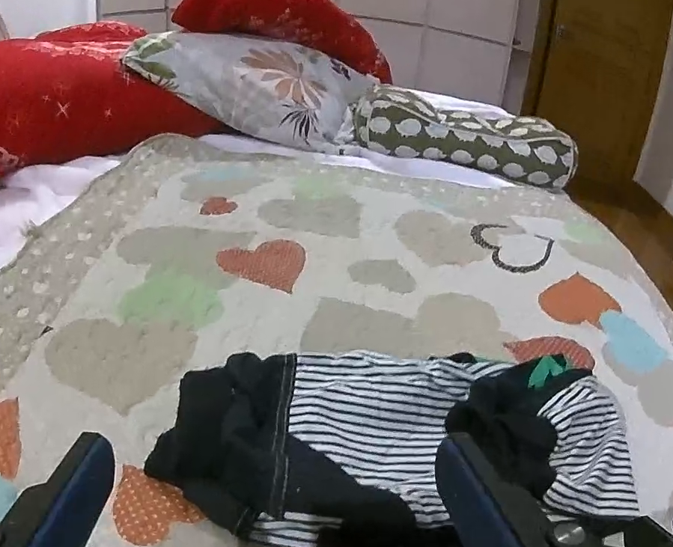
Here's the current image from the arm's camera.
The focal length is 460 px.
[request] Find the heart-patterned quilt and give the pixel.
[reply] [205, 273]
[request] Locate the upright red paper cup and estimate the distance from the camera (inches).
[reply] I don't see an upright red paper cup.
[request] Tell me which of pixel [340, 486] and pixel [36, 252] sits nearer to the lens.
[reply] Pixel [340, 486], it seems.
[request] Locate a floral pillow with one point.
[reply] [257, 86]
[request] Tell me the distance from the viewpoint to the spotted bolster at [474, 146]. Measure in inches.
[reply] Looks like 30.6in.
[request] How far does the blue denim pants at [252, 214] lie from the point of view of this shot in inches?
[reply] I don't see any blue denim pants in this image.
[request] how far away is pixel [329, 152] from the camera in this shot
Measure in inches.
[reply] That's 30.7in.
